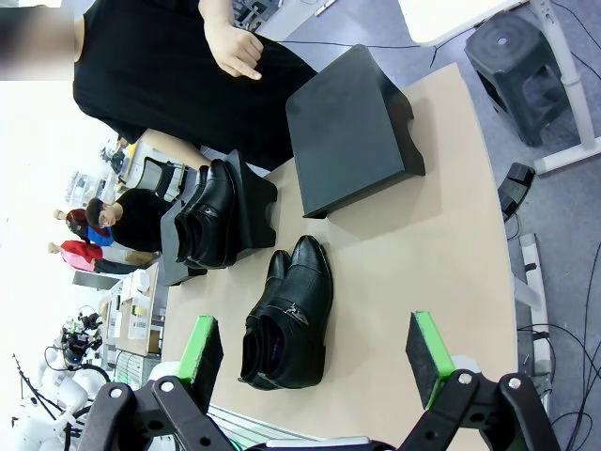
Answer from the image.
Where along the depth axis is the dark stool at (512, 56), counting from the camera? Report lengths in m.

roughly 0.837 m

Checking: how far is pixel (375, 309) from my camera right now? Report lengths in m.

roughly 0.504 m

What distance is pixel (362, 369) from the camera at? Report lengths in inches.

roughly 19.1 in

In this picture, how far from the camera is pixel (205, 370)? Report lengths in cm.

roughly 11.2 cm

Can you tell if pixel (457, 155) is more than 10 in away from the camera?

yes

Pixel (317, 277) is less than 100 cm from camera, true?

yes

